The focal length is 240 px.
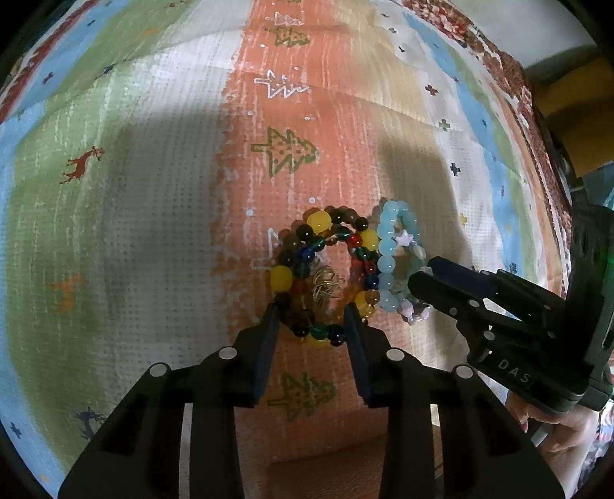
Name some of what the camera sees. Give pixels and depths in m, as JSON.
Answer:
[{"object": "mixed beads", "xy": [322, 276], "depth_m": 0.136}, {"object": "patterned cloth", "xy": [154, 200], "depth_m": 0.106}]

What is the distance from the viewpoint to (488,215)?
22.3 centimetres

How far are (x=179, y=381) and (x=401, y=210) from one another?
6.70 inches

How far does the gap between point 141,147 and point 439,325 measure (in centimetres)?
25.1

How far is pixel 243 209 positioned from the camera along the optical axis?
125mm

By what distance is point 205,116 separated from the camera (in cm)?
12.2

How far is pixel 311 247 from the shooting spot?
13.4 cm

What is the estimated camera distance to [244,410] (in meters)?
0.107

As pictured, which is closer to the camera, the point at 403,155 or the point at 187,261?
the point at 187,261

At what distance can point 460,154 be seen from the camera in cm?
21.7

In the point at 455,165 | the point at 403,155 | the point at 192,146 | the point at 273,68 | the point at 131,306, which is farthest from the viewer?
the point at 455,165

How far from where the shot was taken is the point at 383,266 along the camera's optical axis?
14.6 cm

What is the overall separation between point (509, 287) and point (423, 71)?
29.5cm

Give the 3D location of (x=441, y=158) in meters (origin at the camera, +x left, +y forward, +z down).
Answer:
(-0.135, 0.203, -0.099)

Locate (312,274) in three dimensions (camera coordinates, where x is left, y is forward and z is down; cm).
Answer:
(-0.1, 13.5, 1.2)

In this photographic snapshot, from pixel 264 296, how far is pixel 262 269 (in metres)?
0.015

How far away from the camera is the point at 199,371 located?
6.6 centimetres
